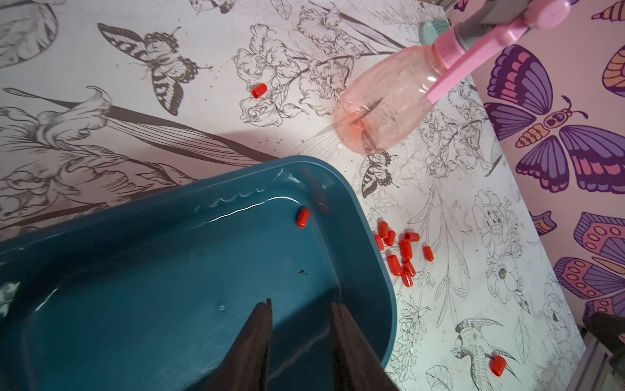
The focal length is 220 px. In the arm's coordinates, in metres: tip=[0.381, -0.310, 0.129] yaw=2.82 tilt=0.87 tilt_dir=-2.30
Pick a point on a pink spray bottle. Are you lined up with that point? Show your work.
Pink spray bottle: at (391, 96)
Going straight down, the gripper lands at: (247, 292)
Error right in the image ≈ 0.101 m
Error up in the image ≈ 0.158 m
Image right, in the arm's axes = (cos(yaw), sin(yaw)) = (cos(2.82), sin(2.82)) = (-0.949, 0.316)
Image up, in the arm's axes = (-sin(yaw), cos(yaw)) = (-0.316, -0.949)
Move = error right × image right + error up × image up = 0.101 × (-0.949, 0.316) + 0.158 × (-0.316, -0.949) = (-0.146, -0.118) m
Target = tip + move = (0.381, -0.310) + (-0.146, -0.118) = (0.235, -0.428) m
Length of the move = √((-0.146)² + (-0.118)²) = 0.188 m
Lined up (within 0.02 m)? 0.188 ≥ 0.02, so no
